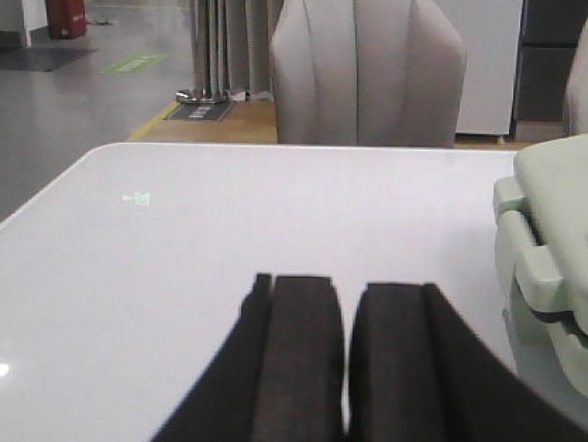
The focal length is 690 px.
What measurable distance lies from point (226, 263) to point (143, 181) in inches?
9.18

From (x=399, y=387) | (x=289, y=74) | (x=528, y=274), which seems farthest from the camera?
(x=289, y=74)

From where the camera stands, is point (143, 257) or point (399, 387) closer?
point (399, 387)

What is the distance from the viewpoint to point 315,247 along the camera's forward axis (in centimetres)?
64.5

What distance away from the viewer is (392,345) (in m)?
0.097

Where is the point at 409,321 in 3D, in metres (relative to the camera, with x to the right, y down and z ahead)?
(0.017, 0.015, 0.103)

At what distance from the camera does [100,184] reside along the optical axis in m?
0.803

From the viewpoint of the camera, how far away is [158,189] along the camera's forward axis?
0.783m

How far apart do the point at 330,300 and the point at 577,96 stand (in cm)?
125.7

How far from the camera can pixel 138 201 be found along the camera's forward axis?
0.753 meters

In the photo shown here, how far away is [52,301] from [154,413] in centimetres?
17.0

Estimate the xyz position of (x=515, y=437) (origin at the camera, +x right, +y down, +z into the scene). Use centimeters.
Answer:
(2.3, 2.2, 7.2)

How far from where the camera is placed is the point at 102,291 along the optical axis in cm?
57.9

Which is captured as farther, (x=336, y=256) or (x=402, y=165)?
(x=402, y=165)

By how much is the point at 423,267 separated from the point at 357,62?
3.984 ft

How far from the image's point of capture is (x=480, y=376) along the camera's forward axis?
0.278 feet

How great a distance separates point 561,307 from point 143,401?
0.860ft

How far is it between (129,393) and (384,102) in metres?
1.391

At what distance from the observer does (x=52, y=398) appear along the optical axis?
0.458 m

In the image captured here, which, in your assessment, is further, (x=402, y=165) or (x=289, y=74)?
(x=289, y=74)

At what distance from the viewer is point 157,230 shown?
68.5 cm

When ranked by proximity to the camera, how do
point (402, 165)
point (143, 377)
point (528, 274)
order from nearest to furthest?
point (528, 274)
point (143, 377)
point (402, 165)

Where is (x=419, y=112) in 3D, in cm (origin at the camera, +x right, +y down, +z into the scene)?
(31.7, -27.4, 171.7)
